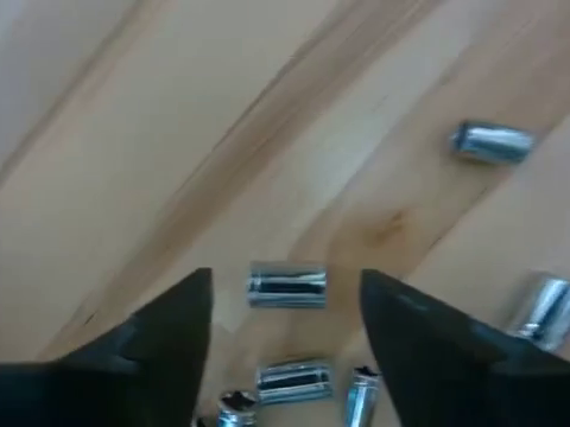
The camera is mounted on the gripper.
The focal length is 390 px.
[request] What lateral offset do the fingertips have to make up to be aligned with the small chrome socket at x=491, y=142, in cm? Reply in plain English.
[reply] Compared with the fingertips, the small chrome socket at x=491, y=142 sits off to the side by 6.8 cm right.
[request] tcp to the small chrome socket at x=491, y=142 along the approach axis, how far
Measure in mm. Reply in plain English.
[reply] The gripper's remaining advance to be level with the small chrome socket at x=491, y=142 is 30 mm.
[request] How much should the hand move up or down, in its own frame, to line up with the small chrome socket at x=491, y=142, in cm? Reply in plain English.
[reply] The gripper's vertical error to the small chrome socket at x=491, y=142, expressed in its own frame, is 3.5 cm up.
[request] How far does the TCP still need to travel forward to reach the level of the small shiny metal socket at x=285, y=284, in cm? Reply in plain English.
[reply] Ignoring sideways offset, the small shiny metal socket at x=285, y=284 is ahead of the fingertips along the tool axis by 2.5 cm.
